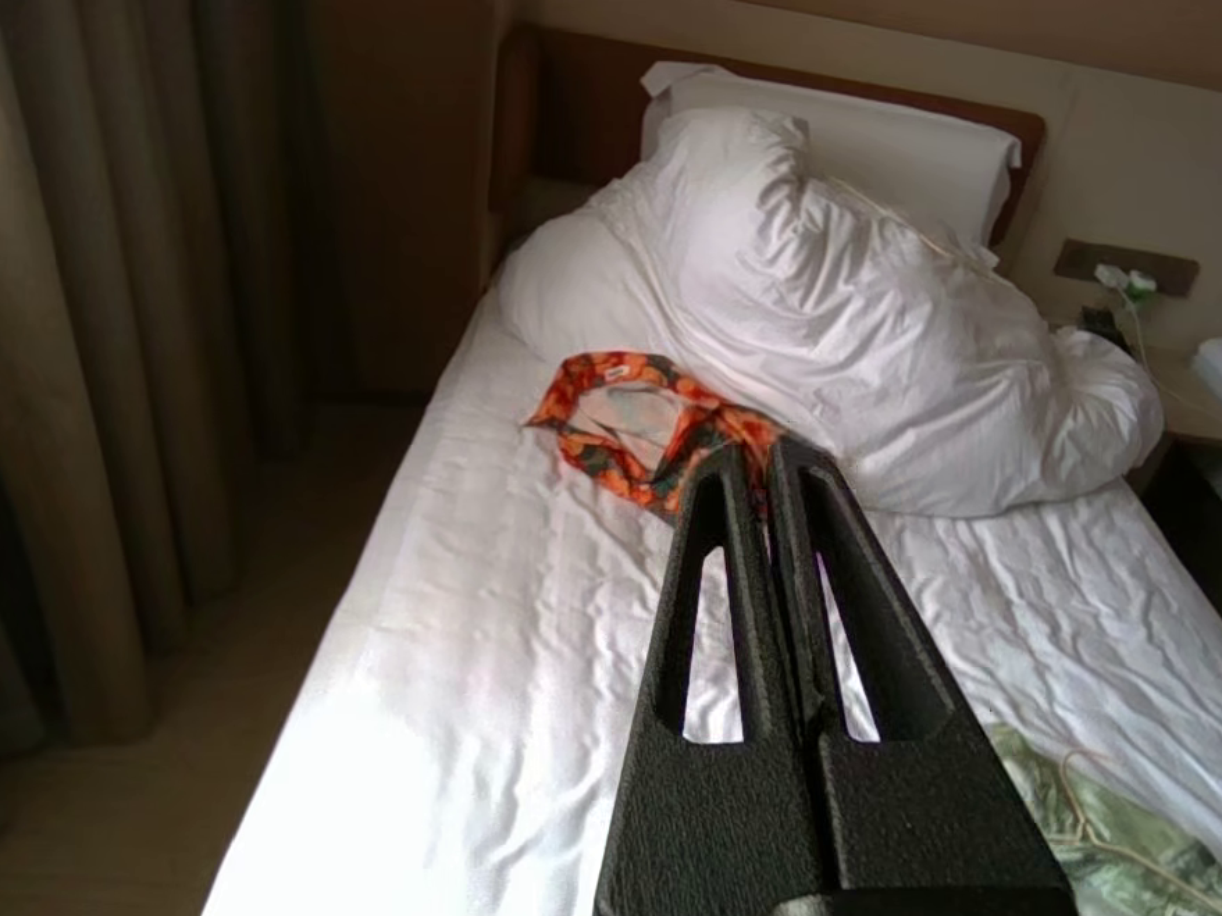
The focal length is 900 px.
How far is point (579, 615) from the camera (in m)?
1.061
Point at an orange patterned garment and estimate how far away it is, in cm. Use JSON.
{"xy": [638, 421], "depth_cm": 130.4}
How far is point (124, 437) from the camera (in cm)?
121.9
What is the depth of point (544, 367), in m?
1.485
